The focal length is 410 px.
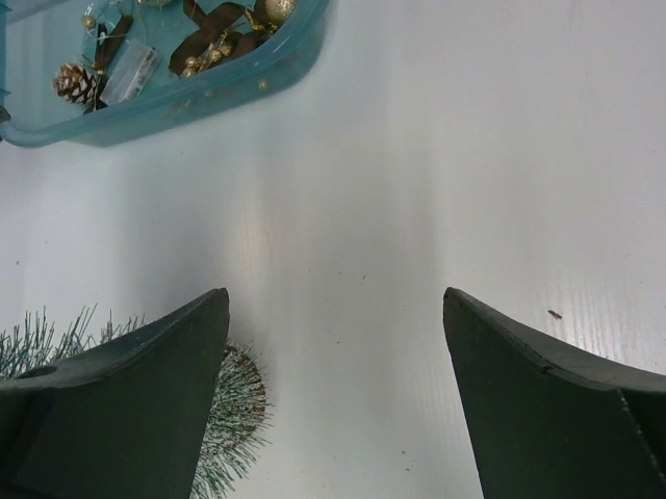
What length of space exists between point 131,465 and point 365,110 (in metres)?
0.341

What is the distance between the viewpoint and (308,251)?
0.364 m

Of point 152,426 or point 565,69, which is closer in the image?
point 152,426

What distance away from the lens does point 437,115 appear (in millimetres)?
345

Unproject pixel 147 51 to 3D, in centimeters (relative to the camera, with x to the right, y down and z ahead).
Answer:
(-20.0, -21.7, 44.2)

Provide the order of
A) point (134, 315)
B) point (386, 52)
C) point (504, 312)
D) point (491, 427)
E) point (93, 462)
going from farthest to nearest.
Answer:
1. point (134, 315)
2. point (386, 52)
3. point (504, 312)
4. point (491, 427)
5. point (93, 462)

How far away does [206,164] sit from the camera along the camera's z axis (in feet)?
1.358

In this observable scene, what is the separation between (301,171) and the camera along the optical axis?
14.91 inches

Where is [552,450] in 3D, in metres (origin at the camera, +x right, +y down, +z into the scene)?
(0.041, 0.037, 0.073)

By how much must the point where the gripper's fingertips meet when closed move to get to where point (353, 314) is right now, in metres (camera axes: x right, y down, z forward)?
(0.020, 0.037, 0.193)

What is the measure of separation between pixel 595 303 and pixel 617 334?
25 mm

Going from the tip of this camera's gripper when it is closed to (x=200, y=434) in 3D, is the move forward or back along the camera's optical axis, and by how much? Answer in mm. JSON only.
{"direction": "back", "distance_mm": 30}

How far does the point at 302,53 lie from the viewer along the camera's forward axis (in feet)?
1.133

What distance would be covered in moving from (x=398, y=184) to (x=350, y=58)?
13.4 centimetres

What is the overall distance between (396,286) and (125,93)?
1.161 feet

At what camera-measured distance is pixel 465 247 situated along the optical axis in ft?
1.054

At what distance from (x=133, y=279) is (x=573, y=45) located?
0.455m

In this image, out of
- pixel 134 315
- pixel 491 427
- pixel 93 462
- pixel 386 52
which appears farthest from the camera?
pixel 134 315

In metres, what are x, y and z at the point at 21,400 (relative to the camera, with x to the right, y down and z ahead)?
(-0.041, 0.020, 0.054)

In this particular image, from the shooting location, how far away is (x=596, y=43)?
31.3 centimetres

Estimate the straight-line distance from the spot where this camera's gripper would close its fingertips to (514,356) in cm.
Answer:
7.5

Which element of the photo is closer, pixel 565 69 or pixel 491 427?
pixel 491 427

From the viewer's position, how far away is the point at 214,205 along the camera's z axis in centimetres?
40.3

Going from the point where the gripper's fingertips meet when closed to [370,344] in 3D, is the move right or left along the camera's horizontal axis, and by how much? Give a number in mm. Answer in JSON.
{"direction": "right", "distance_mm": 34}

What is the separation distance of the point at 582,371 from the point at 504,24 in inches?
14.05

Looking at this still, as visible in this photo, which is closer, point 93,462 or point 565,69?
point 93,462

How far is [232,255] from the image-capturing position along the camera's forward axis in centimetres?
38.8
